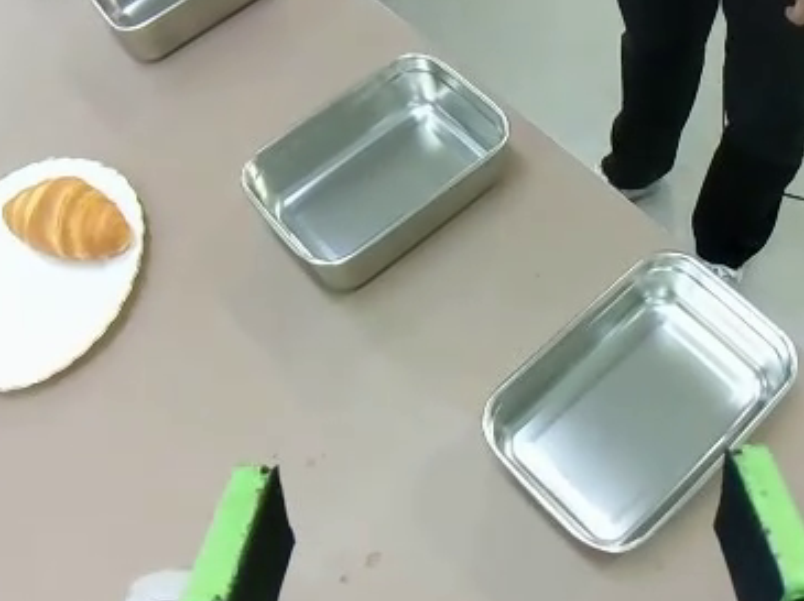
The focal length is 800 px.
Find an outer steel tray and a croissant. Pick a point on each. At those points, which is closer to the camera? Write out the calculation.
Outer steel tray: at (620, 419), depth ≈ 51.5 cm
Croissant: at (67, 219), depth ≈ 58.9 cm
Comparison: 51.5 < 58.9
Answer: outer steel tray
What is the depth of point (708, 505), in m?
0.481
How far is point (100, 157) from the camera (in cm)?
67.1
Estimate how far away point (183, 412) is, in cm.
54.2
